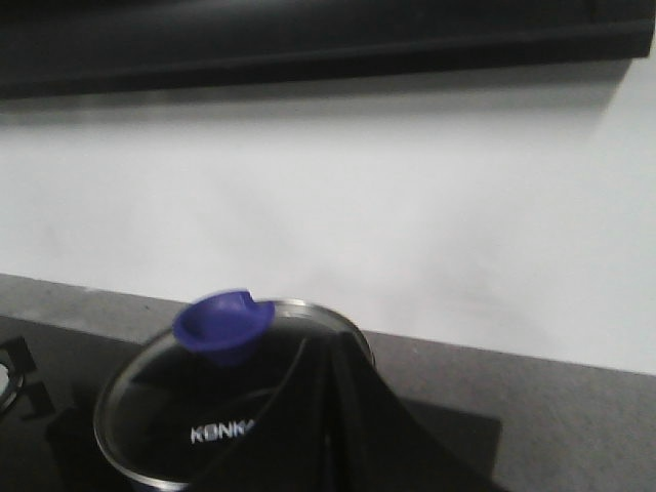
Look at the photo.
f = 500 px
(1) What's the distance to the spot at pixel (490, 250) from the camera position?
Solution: 19.9 inches
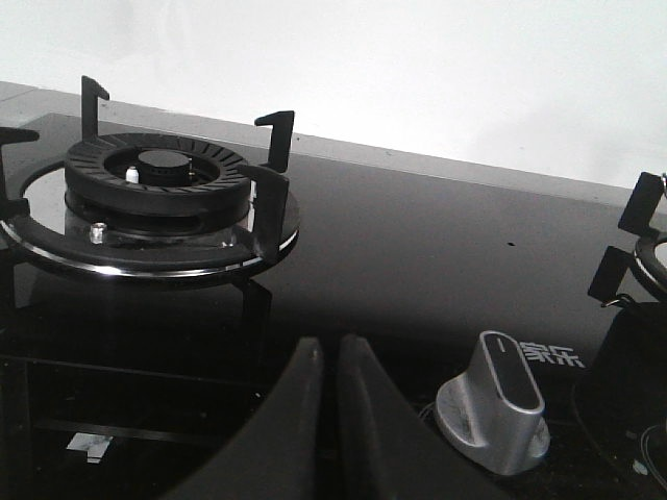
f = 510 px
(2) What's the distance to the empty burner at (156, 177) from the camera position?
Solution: 11.9 inches
